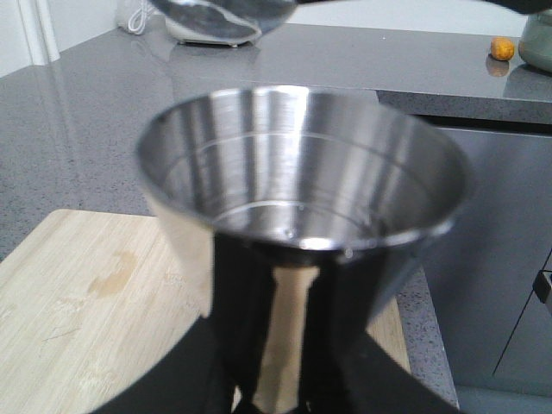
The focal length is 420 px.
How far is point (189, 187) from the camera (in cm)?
10.7
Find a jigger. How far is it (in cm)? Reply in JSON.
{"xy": [316, 194], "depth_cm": 12.8}
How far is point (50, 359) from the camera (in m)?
0.238
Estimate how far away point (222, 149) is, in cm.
11.4
